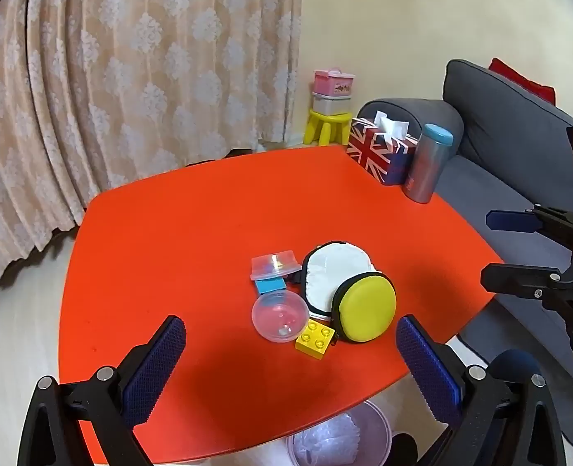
Operator: i need the depth for the point at [382, 317]
(A) 47.4 centimeters (B) 24.5 centimeters
Robot: (B) 24.5 centimeters
Operator: What is the depth separation between the point at [308, 424] and the point at [420, 216], the farther of the two?
(A) 82.2 centimeters (B) 25.1 centimeters (C) 55.3 centimeters (D) 37.3 centimeters
Robot: (B) 25.1 centimeters
Operator: is the camera less than 60 centimeters away from the point at [223, 110]
(A) Yes (B) No
Robot: (B) No
Operator: Depth of the point at [433, 421] from the viewer?
(A) 50.6 centimeters (B) 25.4 centimeters
Robot: (A) 50.6 centimeters
